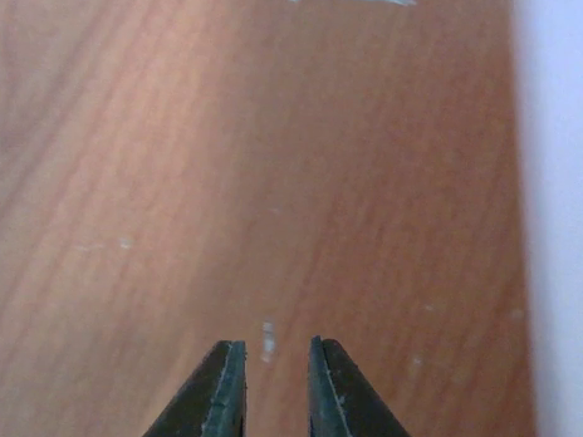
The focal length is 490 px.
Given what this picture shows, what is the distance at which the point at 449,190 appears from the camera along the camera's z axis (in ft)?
0.400

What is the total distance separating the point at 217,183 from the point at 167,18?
47 mm

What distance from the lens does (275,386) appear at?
123 millimetres

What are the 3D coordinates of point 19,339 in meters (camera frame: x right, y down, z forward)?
(-0.072, 0.032, 0.127)

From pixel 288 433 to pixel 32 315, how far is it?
0.239ft

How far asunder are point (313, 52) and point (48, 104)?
73 millimetres

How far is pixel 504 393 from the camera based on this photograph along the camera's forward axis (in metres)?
0.120

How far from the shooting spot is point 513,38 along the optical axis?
0.401ft

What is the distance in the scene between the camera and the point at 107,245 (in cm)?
12.7

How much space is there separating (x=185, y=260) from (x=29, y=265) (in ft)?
0.140

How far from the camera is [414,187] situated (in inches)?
4.83

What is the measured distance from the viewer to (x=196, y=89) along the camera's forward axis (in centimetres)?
12.7

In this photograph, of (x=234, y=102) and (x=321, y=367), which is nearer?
(x=321, y=367)

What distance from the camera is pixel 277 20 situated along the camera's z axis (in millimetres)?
126

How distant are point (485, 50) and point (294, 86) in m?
0.049

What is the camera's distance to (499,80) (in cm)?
12.2

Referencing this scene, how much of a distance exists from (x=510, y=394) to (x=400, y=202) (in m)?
0.052

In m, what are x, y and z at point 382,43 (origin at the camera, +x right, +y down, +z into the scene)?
(0.023, -0.045, 0.124)

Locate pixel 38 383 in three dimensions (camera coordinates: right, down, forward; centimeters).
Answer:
(-6.6, 4.3, 12.7)

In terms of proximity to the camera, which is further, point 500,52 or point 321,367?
point 500,52
